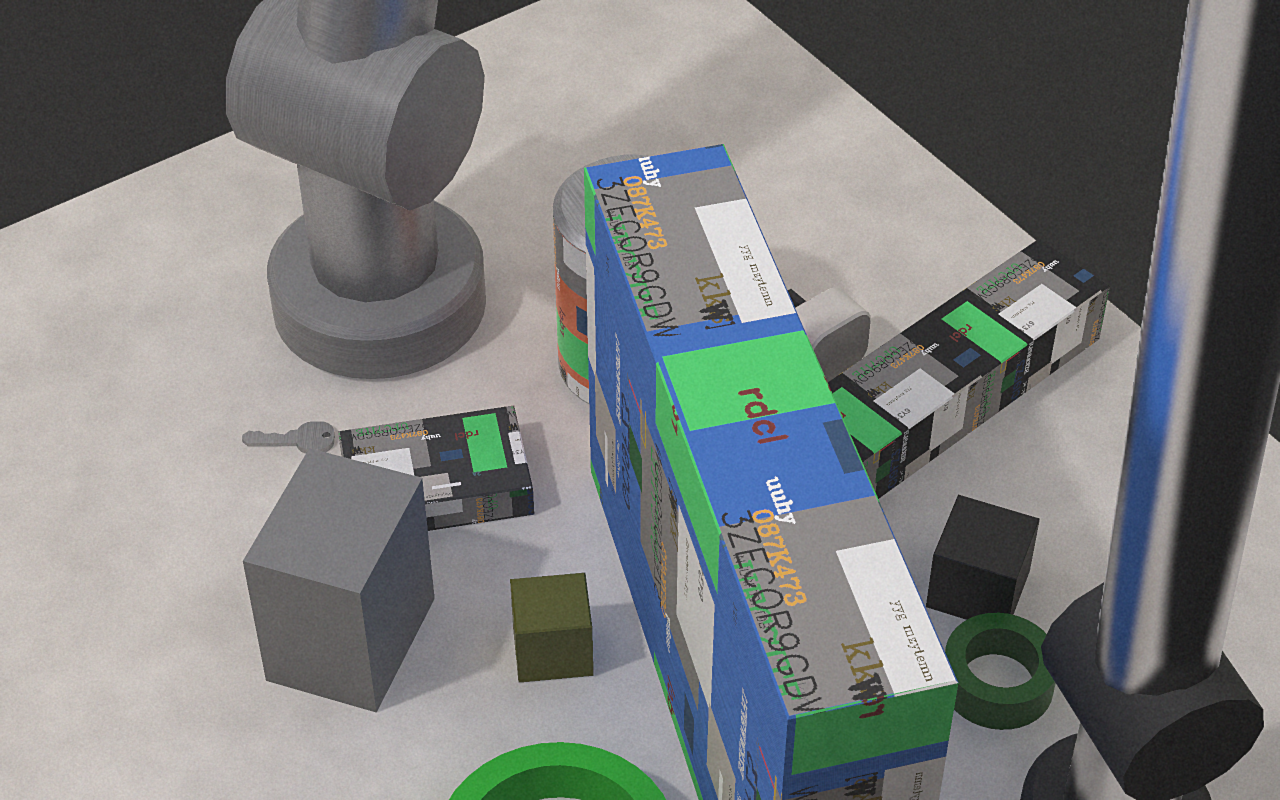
Need the camera-distance difference: the block at [552, 627] minus the box at [747, 506].
=> Just about 6.3 in.
Give me the range from the camera to pixel [887, 797].
=> The camera is 33.2 in from pixel [887, 797].
Looking at this photo, would you say pixel [358, 375] is nearer to the camera than pixel [1263, 22]? (yes/no)
=> no
How far is pixel [488, 30] from where the picture was taken?
=> Pixel [488, 30] sits about 53.4 in away.
Would pixel [930, 596] be more than 90 in from the camera in this shot? (yes/no)
=> no
Range to pixel [818, 241]?
=> I'd estimate 48.6 in.
How far does the camera sit from pixel [1035, 283]?
=> Roughly 45.6 in.
